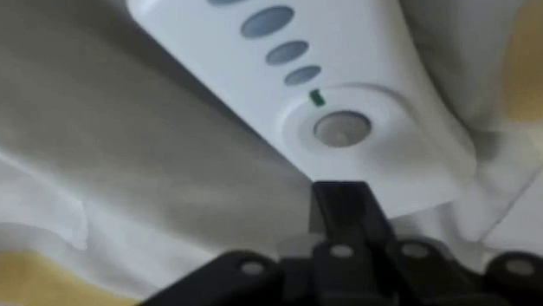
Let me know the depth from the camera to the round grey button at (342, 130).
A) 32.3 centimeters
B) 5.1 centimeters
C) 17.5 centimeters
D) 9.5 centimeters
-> C) 17.5 centimeters
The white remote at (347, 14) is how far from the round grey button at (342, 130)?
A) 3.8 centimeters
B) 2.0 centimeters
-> A) 3.8 centimeters
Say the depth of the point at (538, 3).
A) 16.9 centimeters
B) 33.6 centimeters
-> A) 16.9 centimeters
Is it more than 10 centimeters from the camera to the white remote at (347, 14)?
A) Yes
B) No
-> A) Yes
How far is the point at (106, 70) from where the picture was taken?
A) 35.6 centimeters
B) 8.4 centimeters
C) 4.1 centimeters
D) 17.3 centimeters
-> D) 17.3 centimeters
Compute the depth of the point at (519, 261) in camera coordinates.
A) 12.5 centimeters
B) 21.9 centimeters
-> A) 12.5 centimeters
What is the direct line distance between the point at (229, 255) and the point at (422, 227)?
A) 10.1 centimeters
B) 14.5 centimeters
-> B) 14.5 centimeters
